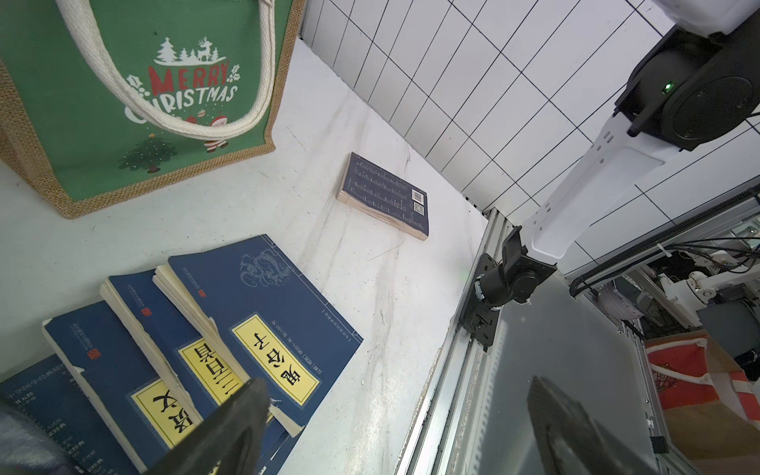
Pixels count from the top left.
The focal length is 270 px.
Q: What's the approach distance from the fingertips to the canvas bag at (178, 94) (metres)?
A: Approx. 0.224 m
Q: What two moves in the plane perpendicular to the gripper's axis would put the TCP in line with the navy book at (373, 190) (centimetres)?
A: 3.6 cm to the left / 6.2 cm down
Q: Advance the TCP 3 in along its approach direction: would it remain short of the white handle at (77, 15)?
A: Yes
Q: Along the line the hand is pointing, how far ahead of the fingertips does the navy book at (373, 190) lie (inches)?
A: Approx. 16.6 in
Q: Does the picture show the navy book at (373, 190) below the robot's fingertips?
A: No
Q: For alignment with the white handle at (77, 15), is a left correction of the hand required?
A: Yes
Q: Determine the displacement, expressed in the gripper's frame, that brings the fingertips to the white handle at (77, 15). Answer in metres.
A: 0.184 m to the left / 0.126 m up / 0.132 m forward
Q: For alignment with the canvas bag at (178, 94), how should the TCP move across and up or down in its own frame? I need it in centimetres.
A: 20.6 cm to the left / 8.8 cm up
